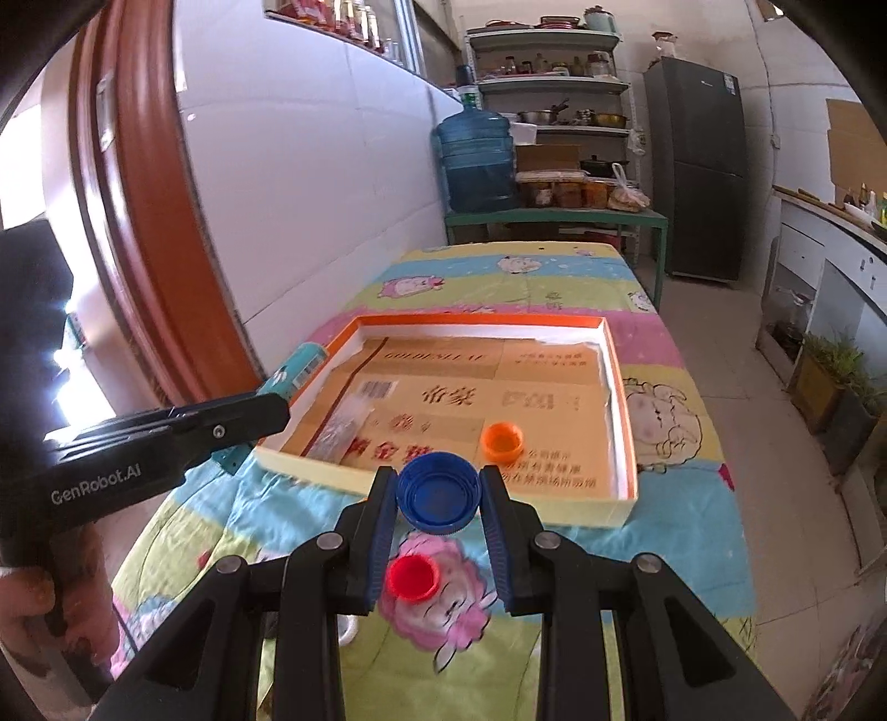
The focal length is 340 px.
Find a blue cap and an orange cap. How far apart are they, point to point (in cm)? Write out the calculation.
Blue cap: at (438, 486), depth ≈ 12.0 cm
Orange cap: at (500, 439), depth ≈ 25.6 cm
Offset across the image ≈ 4.7 cm
Depth offset = 25.6 - 12.0 = 13.6 cm
Distance = √(offset across the image² + depth offset²) = √(4.7² + 13.6²) = 14.4 cm
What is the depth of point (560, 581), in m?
0.060
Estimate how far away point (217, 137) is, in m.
0.261
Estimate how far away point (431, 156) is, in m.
0.962
